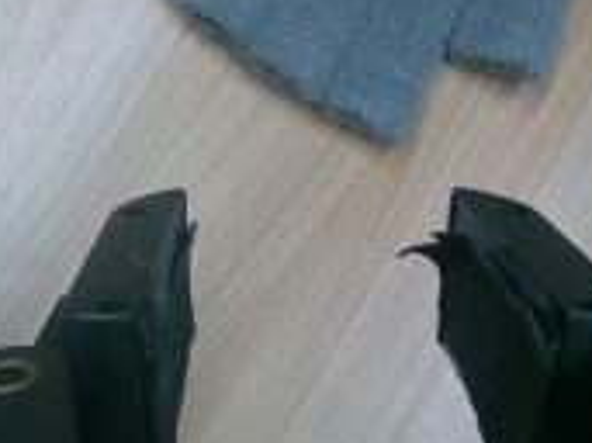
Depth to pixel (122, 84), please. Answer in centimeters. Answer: About 20.3cm.
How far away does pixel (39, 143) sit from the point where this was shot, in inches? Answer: About 7.6in.
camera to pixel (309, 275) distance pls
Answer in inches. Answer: About 7.7in.
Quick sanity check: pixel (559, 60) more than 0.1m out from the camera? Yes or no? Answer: Yes.
